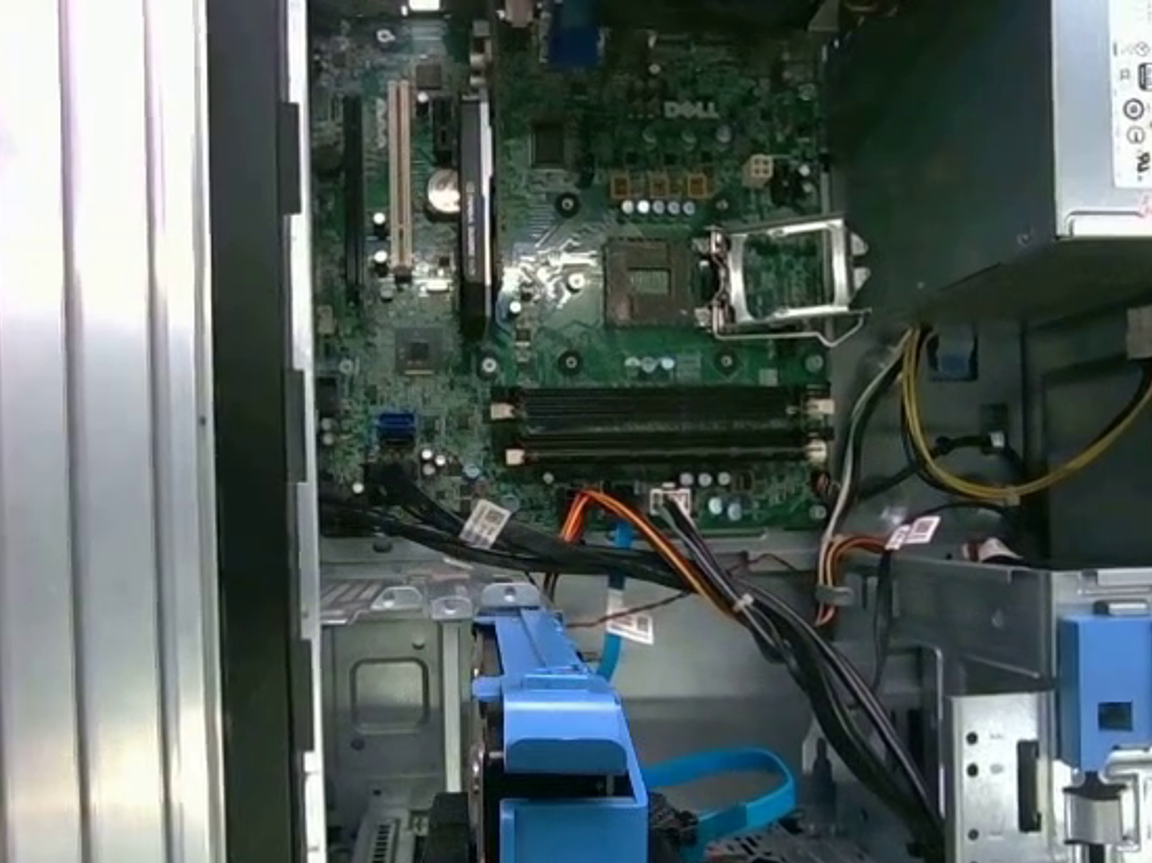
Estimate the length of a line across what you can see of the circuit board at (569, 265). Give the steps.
Physical span ≈ 21.5 cm
Edge pixels: (565, 503), (574, 44)
Apparent span = √((574 - 565)² + (503 - 44)²) = 459 px
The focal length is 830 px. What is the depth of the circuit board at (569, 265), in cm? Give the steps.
Depth = focal length · physical span / apparent span = 830 · 21.5 / 459 = 38.9 cm
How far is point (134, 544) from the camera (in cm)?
39.8
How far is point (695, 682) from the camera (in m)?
0.41
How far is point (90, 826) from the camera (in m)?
0.40
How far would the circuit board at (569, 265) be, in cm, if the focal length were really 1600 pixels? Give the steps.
Depth = focal length · physical span / apparent span = 1600 · 21.5 / 459 = 74.9 cm
